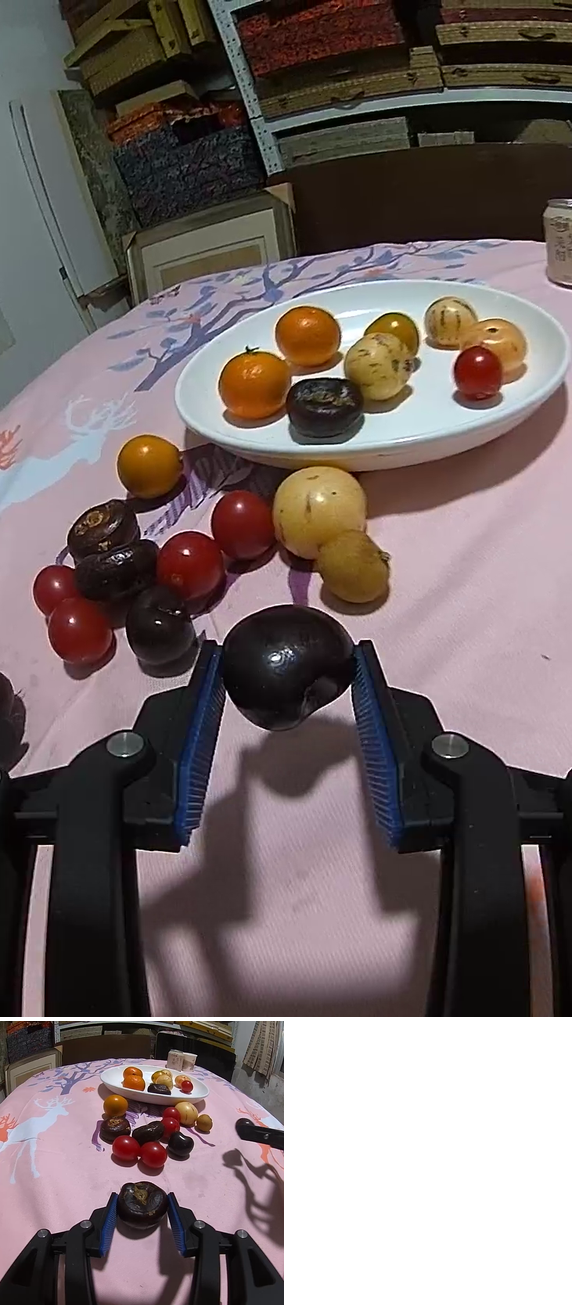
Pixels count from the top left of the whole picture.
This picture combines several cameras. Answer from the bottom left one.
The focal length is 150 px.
Quick check: how far is point (155, 1104) from the white oval plate at (192, 1097) in cm? Digits only.
Answer: 7.1
i need the depth for the dark wrinkled fruit at (142, 1204)
(in cm) Digits only.
Answer: 10.7
Please identify which of the white oval plate at (192, 1097) and the pink deer-print tablecloth at (36, 1182) is nearest the camera.
Answer: pink deer-print tablecloth
Camera-to-point (38, 1181) range in cm? Digits only.
Answer: 12.8
